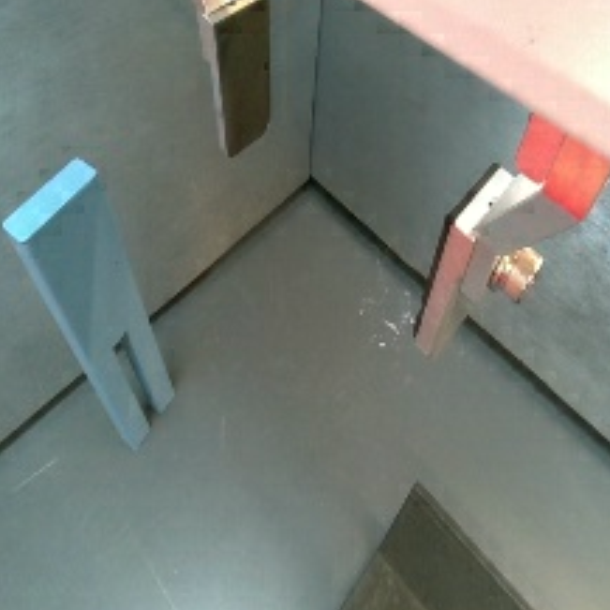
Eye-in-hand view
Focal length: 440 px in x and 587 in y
Prompt: What's farther from the viewpoint: the spot at (46, 285) or the spot at (504, 535)?
Response: the spot at (504, 535)

Prompt: Roughly how far is the spot at (46, 285) from the spot at (504, 535) in the actual scene? I need it in mm.
Response: 275 millimeters

Prompt: In the actual world, the spot at (549, 580) is how far from the spot at (459, 504)? I need it in mm.
Response: 58 millimeters

Prompt: Any idea how far the spot at (490, 394) is from the spot at (63, 484)? I need it in mm.
Response: 295 millimeters

Prompt: How far into the scene is the spot at (63, 484), counting from the camera? I need it in mm.
Response: 283 millimeters

Prompt: Identify the one closer to the camera: the spot at (549, 580) or the spot at (127, 108).
Response: the spot at (549, 580)

Prompt: What's the distance to the spot at (459, 504) from the camera position? I need it in mm.
Response: 280 millimeters

Prompt: what depth is the spot at (490, 394) at
I need it in mm.
Response: 316 millimeters

